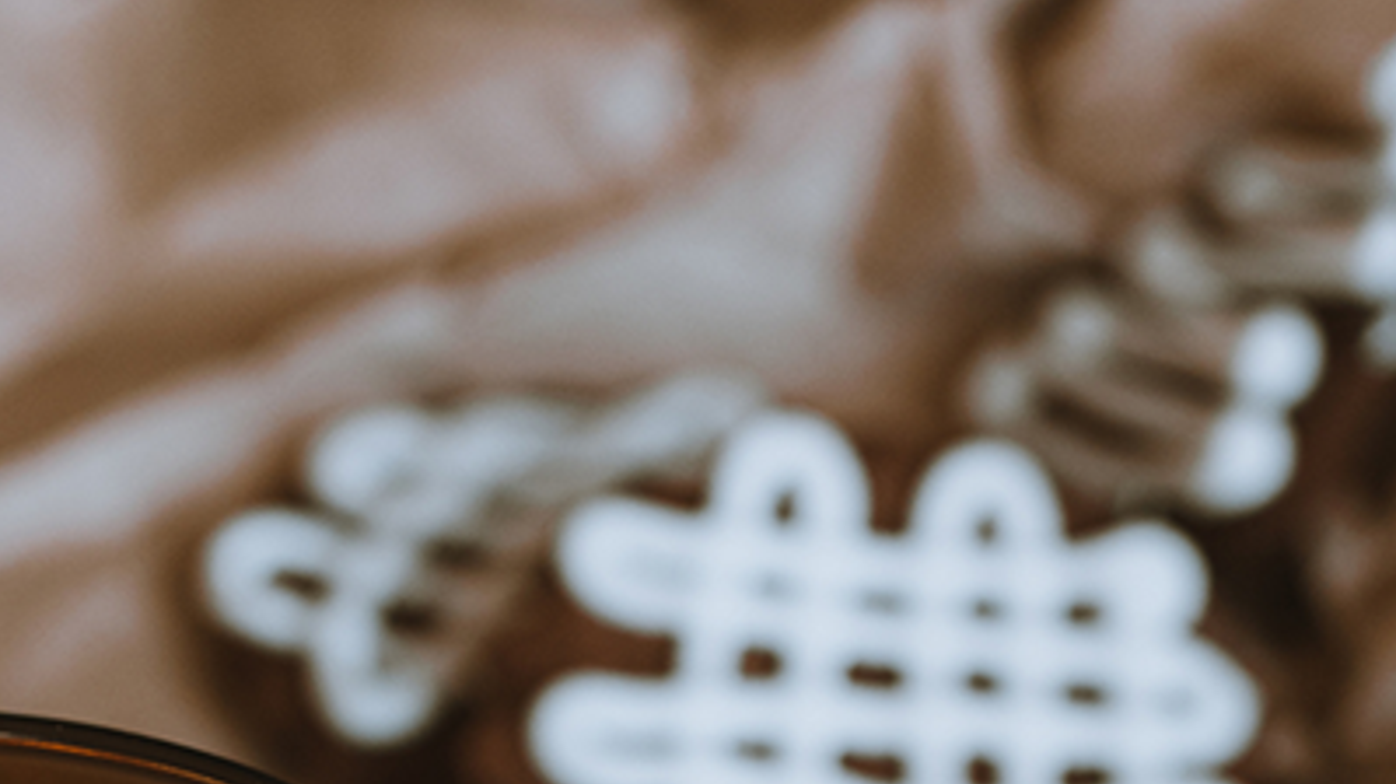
Query: What is the distance between the camera and the round cookie at column 865, row 757?
Result: 14.6 in
Query: What distance separates the spot at column 949, row 740 from the camera?
Result: 14.6 in
Query: How far into the scene is the spot at column 127, row 285, counting from the camera?
Result: 16.7 in
Query: Camera distance of the spot at column 162, row 334?
Result: 16.7 in
Query: The spot at column 348, row 610 — depth?
Result: 15.1 in
Query: Not the pixel distance, the real one: how far is the round cookie at column 865, row 757 from the spot at column 348, row 610?
Result: 2.0 in
Query: How far is the spot at column 162, row 334 to the spot at column 949, row 740?
Result: 4.1 in
